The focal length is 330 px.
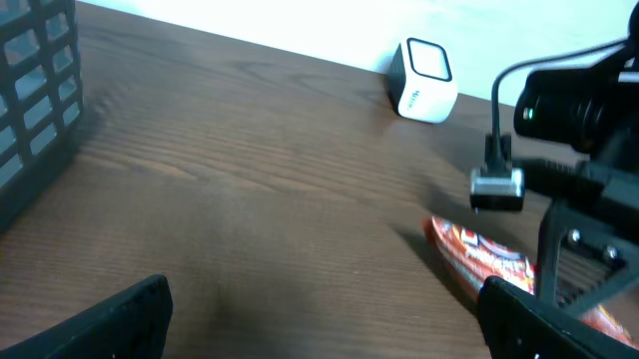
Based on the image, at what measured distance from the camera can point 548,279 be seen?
8.55 inches

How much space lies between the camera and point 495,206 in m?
0.264

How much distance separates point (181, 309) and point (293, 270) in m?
0.086

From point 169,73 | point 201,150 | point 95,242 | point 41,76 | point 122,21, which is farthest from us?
point 122,21

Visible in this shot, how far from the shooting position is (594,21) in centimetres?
56.1

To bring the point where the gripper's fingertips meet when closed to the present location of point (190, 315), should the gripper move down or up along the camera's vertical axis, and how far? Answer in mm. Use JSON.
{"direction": "down", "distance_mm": 58}

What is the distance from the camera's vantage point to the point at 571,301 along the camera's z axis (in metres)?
0.209

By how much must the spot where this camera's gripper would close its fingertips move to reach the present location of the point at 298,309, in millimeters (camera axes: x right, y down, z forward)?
(-17, 63, 146)

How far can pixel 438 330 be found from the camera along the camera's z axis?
259 millimetres

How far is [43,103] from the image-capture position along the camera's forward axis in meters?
0.216

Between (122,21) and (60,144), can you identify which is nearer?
(60,144)

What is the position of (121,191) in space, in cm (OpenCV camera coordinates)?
(-17.1, 1.0, 27.4)

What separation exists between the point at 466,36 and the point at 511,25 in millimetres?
77

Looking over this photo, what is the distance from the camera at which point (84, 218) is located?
0.248 metres

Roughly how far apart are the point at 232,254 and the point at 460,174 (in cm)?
32.0

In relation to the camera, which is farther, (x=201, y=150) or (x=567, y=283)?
(x=201, y=150)

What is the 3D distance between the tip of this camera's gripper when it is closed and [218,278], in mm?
170

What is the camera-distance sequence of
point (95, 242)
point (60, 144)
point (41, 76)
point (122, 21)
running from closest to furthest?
point (41, 76), point (95, 242), point (60, 144), point (122, 21)

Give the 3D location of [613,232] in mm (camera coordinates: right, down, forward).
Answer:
(187, 34, 205)

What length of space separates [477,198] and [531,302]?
0.211 metres

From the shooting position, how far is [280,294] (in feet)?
0.808

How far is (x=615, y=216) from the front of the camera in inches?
7.97

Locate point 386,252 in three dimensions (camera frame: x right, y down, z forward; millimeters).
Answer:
(61, 68, 303)

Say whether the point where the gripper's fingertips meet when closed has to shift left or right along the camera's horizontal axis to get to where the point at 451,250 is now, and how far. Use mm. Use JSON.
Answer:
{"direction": "right", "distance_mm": 107}

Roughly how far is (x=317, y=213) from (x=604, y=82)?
10.13 inches

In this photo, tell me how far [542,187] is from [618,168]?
4.6cm

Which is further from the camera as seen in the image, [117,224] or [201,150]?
[201,150]
